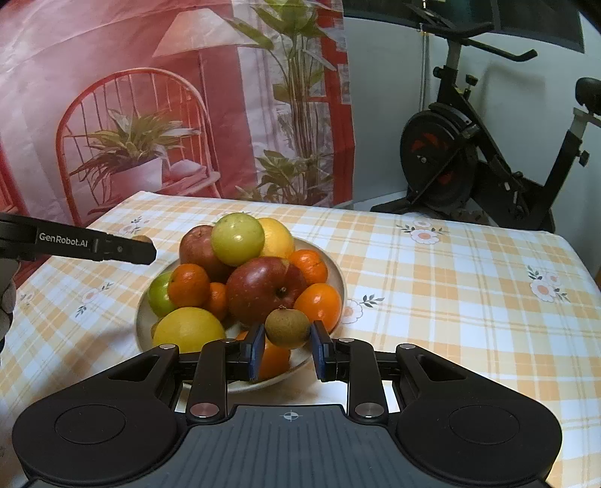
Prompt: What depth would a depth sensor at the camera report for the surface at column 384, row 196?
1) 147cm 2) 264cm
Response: 1

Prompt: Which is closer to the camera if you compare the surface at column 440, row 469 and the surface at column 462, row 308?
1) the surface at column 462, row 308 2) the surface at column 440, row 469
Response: 2

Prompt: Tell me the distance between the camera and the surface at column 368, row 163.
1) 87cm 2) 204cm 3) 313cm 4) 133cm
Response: 4

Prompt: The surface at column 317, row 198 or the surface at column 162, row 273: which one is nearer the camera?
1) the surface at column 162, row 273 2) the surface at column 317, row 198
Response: 1

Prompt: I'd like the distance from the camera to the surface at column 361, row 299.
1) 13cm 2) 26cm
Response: 2

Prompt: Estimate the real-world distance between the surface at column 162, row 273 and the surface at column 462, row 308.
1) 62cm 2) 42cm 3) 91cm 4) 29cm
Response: 4

